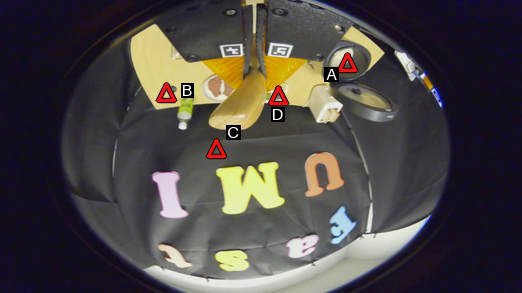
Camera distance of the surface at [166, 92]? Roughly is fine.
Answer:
About 46 centimetres
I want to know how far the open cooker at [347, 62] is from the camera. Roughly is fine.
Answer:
About 32 centimetres
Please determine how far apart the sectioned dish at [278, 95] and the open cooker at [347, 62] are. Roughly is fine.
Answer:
About 43 centimetres
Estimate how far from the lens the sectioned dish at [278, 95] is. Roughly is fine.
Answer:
About 67 centimetres
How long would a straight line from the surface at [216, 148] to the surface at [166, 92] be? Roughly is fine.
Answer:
About 46 centimetres
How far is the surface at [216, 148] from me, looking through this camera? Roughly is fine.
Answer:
About 74 centimetres
